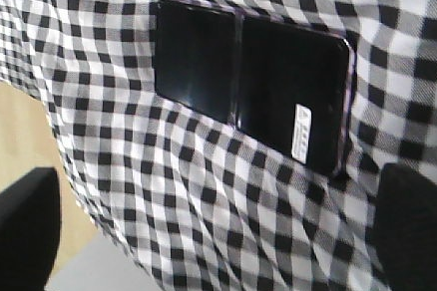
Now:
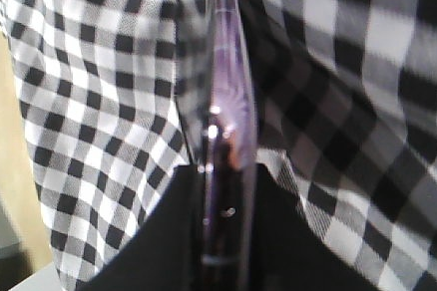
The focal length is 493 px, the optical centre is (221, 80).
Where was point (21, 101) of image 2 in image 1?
[53, 96]
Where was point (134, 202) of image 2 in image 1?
[154, 143]
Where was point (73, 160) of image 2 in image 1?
[102, 128]
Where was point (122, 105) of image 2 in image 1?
[130, 80]
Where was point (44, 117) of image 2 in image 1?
[73, 102]
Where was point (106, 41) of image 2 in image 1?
[113, 36]
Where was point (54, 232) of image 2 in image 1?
[99, 182]
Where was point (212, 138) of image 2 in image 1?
moved
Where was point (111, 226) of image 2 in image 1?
[141, 164]
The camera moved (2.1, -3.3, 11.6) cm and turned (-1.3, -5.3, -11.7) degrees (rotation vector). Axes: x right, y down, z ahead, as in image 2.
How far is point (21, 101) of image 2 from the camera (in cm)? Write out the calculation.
Same point in image 1: (53, 96)
Lens distortion: small
With the camera's turn undone = (53, 96) rotated by (1.3, 5.3, 11.7) degrees = (104, 56)
Disparity in x = 104 − 21 = 83 px
Pixels from centre = 104 − 221 = -117 px
Depth = (focal length × move right − pixels from centre × move ahead) / disparity = (493 × 2.1 − (-117) × 11.6) / 83 = (1035.3 − (-1357.2)) / 83 = 2392.5 / 83 = 28.8 cm
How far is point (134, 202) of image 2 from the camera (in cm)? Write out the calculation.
Same point in image 1: (154, 143)
Lens distortion: small
With the camera's turn undone = (154, 143) rotated by (1.3, 5.3, 11.7) degrees = (190, 121)
Disparity in y = 121 − 202 = -81 px
Pixels from centre = 121 − 80 = 41 px
Depth = (focal length × move down − pixels from centre × move ahead) / disparity = (493 × (-3.3) − 41 × 11.6) / (-81) = (-1626.9 − 475.6) / (-81) = -2102.5 / (-81) = 26.0 cm
